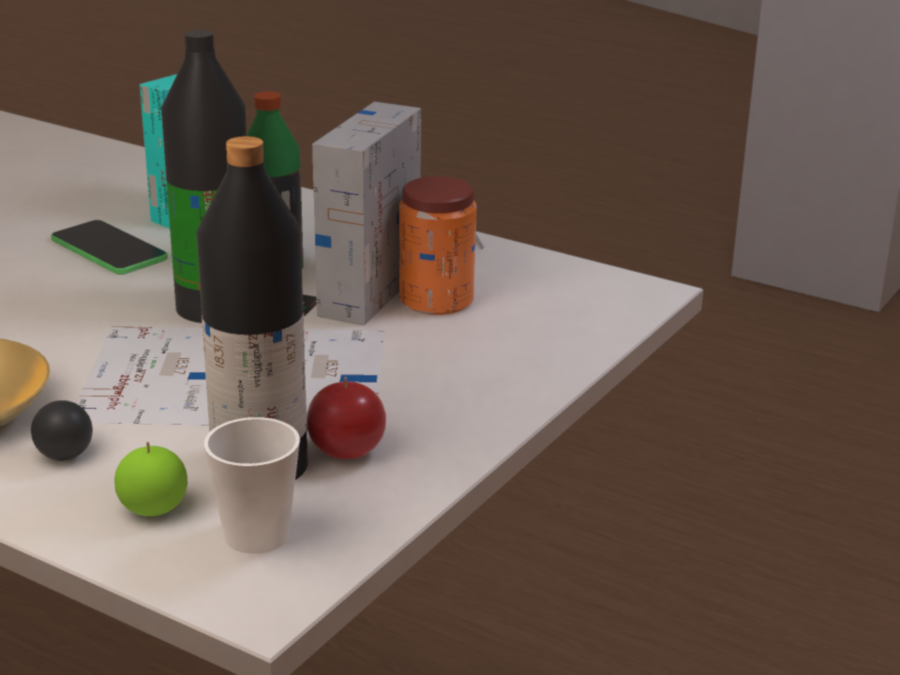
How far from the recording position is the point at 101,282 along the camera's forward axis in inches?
67.42

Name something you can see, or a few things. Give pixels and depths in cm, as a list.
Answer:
- box (362, 208): 156.1 cm
- cup (253, 487): 119.4 cm

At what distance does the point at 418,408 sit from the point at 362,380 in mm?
81

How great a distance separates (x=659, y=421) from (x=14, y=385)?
5.059 feet

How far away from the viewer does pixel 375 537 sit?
1.26m

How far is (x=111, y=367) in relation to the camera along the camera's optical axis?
5.001ft

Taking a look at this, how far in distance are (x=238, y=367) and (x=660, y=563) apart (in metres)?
1.25

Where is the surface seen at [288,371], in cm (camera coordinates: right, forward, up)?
(-14.0, 128.4, -3.0)

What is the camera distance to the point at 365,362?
1.54m

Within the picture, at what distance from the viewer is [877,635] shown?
2199 mm

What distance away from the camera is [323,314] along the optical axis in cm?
163.6

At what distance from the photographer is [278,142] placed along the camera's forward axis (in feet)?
5.48

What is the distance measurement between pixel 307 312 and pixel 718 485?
114.6cm

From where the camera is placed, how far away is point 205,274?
1.24 m

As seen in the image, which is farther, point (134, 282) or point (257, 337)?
point (134, 282)

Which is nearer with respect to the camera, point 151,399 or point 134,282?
point 151,399

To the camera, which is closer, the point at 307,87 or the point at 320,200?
the point at 320,200

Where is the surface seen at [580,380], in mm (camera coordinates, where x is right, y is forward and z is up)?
(134, 1518, -44)
